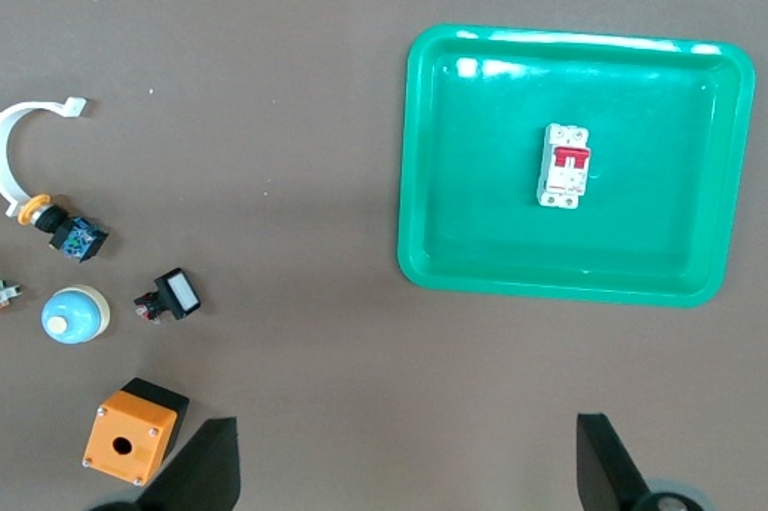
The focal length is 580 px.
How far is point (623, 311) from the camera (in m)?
0.613
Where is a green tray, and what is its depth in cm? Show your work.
Location: (442, 156)
Edge pixels: (402, 154), (740, 177)
Span in the image = √((740 − 402)² + (177 − 154)²) = 339 px
Physical span ≈ 33.4 cm
Depth = focal length × physical span / span in the image = 580 × 33.4 / 339 = 57.1 cm
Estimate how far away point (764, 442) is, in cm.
63.3
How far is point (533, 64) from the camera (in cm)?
57.0
